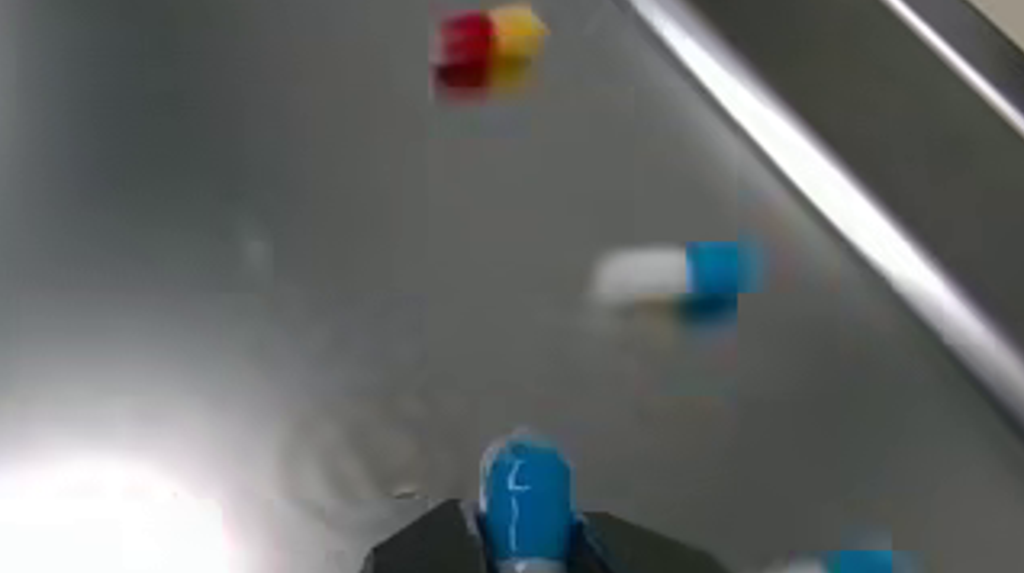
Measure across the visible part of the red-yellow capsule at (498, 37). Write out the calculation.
Physical span ≈ 2.0 cm
Opposite edges: (438, 49), (546, 29)
Span in the image = √((546 − 438)² + (49 − 29)²) = 110 px
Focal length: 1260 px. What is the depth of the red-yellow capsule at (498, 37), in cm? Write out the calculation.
Depth = focal length × physical span ÷ span in the image = 1260 × 2.0 ÷ 110 = 22.9 cm
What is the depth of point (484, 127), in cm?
20.9
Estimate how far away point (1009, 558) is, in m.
0.176
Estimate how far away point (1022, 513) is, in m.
0.180
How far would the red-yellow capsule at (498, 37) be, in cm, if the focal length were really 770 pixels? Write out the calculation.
Depth = focal length × physical span ÷ span in the image = 770 × 2.0 ÷ 110 = 14.0 cm
